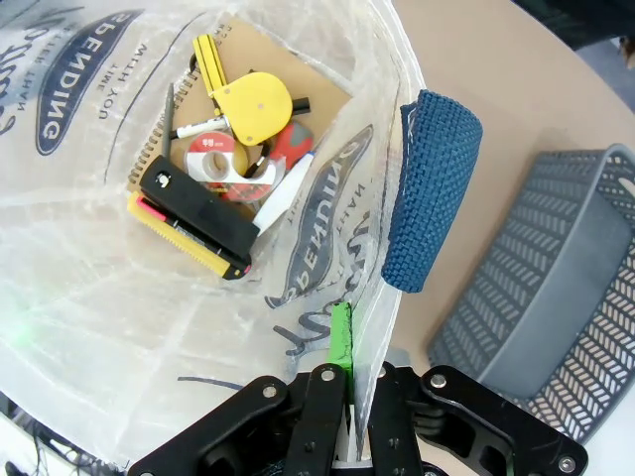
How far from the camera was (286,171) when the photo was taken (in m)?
0.31

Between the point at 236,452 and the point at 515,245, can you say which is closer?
the point at 236,452

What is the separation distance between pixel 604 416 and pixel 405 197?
0.42 metres

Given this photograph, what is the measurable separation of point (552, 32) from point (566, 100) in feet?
0.28

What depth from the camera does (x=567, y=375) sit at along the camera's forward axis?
39.0 centimetres

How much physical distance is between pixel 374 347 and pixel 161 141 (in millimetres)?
290

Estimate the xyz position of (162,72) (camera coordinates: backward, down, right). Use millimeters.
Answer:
(-287, -161, -146)

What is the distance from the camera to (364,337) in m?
0.12

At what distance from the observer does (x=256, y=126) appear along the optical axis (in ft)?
0.91

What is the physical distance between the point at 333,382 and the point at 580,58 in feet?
1.50

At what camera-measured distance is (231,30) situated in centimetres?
28.3

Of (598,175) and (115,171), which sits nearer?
(598,175)

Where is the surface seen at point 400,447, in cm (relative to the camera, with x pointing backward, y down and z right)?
(-7.3, 4.7, 1.9)

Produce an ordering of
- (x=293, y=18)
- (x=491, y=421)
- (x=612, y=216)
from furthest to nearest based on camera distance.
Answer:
(x=612, y=216) > (x=293, y=18) > (x=491, y=421)

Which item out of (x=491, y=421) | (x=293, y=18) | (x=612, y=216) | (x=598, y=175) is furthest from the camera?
(x=612, y=216)

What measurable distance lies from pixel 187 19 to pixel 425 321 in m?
0.41

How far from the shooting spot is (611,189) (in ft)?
1.03

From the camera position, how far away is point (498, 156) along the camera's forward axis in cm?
34.2

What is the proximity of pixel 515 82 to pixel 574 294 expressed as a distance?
0.27 m

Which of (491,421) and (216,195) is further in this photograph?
(216,195)

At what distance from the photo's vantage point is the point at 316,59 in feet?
0.95

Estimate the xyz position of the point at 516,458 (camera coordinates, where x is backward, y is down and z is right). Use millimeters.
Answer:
(-65, 50, 46)

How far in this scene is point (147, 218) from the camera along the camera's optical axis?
309 mm
